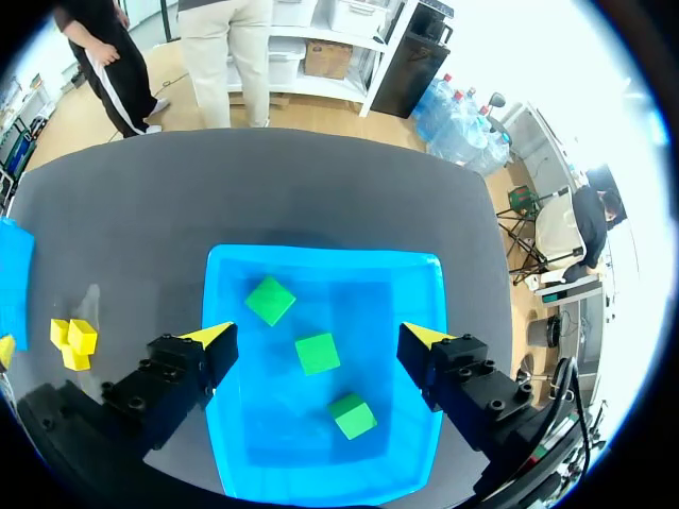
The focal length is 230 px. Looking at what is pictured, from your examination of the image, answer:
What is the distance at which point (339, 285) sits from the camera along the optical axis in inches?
8.21

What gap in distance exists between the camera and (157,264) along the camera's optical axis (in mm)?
174

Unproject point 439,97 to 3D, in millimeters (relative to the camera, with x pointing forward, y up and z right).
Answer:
(1025, 951, 629)

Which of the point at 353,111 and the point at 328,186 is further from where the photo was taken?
the point at 353,111

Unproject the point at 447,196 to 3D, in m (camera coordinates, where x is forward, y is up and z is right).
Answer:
(0.283, 0.081, 0.154)

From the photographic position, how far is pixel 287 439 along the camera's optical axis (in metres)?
0.158

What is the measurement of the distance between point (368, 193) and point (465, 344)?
20.5cm

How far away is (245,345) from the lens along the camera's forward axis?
0.174 m

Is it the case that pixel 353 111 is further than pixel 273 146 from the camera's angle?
Yes

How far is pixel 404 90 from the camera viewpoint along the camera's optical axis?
3.634 ft

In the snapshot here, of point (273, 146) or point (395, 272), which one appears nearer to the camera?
point (395, 272)

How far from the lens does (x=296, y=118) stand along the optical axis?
1.129m

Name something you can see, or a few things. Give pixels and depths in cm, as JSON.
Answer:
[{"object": "green cubes", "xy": [270, 300], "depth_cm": 16.7}]

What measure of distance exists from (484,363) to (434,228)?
0.217 m

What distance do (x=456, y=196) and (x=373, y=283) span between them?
0.630ft

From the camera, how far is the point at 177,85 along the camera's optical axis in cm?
101.7

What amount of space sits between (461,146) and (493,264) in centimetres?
110.9

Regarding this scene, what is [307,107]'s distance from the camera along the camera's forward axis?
1168 mm
